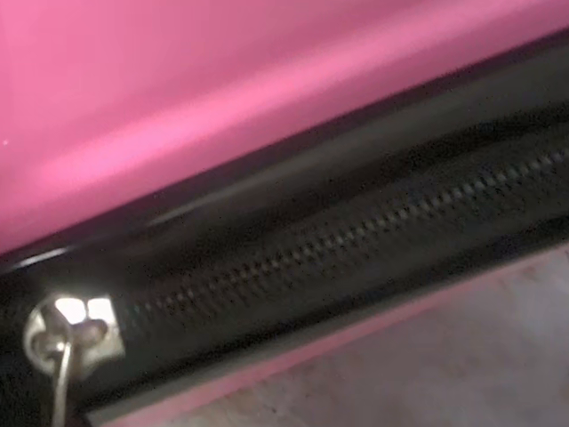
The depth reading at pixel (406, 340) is 217 millimeters.
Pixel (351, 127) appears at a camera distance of 97 millimeters.
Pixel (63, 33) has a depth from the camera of 64 millimeters.
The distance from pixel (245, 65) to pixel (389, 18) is 19 millimeters.
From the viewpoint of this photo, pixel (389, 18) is 84 millimeters away.
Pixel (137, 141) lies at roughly 82 millimeters from the camera.
